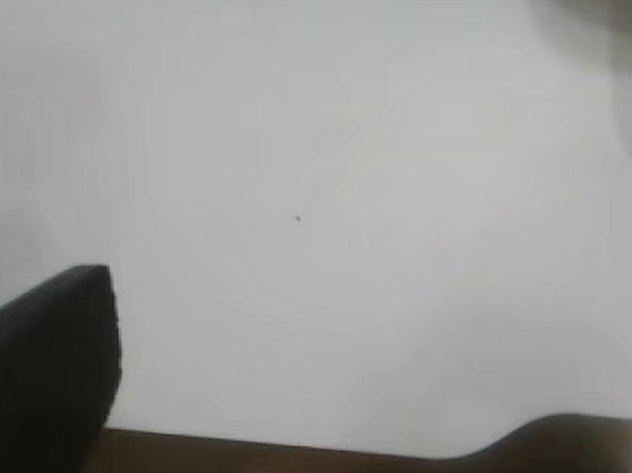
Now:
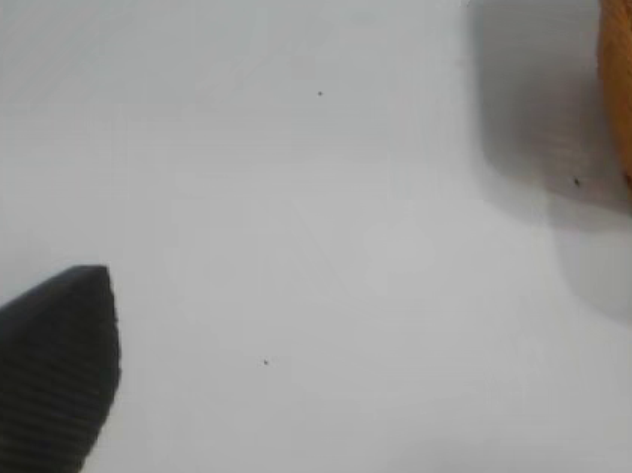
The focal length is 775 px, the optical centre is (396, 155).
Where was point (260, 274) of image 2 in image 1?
[288, 120]
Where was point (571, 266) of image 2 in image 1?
[629, 118]
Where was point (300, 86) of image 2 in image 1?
out of view
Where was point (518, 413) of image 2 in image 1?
[556, 278]
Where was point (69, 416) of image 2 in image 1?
on the gripper
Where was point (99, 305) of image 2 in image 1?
on the gripper
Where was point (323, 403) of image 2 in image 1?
[354, 262]
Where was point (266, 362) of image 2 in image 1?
[295, 218]
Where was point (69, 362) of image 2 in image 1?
on the gripper
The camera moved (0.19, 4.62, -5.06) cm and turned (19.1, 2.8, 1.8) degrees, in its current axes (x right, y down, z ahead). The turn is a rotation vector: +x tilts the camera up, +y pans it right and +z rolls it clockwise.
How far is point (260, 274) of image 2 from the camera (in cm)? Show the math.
Same point in image 1: (288, 120)
Lens distortion: small
Without the rotation = (288, 120) rotated by (-19.1, -2.8, -1.8) degrees = (246, 390)
Disparity in y = 390 - 274 = 116 px
Pixels from centre = 390 - 155 = 235 px
Depth = (focal length · move down - pixels from centre · move ahead) / disparity = (775 · 4.62 - 235 · (-5.06)) / 116 = (3580.5 - (-1189.1)) / 116 = 4769.6 / 116 = 41.1 cm
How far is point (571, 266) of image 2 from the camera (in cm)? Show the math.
Same point in image 1: (629, 118)
Lens distortion: small
Without the rotation = (629, 118) rotated by (-19.1, -2.8, -1.8) degrees = (599, 374)
Disparity in y = 374 - 266 = 108 px
Pixels from centre = 374 - 155 = 219 px
Depth = (focal length · move down - pixels from centre · move ahead) / disparity = (775 · 4.62 - 219 · (-5.06)) / 108 = (3580.5 - (-1108.14)) / 108 = 4688.64 / 108 = 43.4 cm
